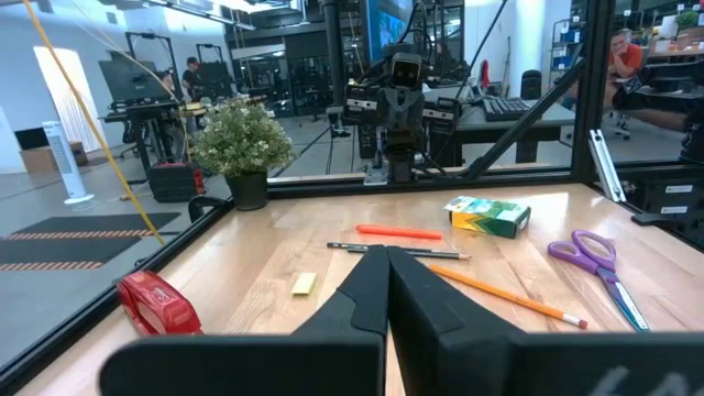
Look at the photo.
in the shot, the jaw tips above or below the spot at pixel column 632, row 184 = below
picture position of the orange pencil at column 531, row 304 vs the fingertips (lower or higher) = lower
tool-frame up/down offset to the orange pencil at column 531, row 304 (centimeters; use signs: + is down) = 17.0
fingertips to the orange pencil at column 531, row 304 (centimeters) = 32.2
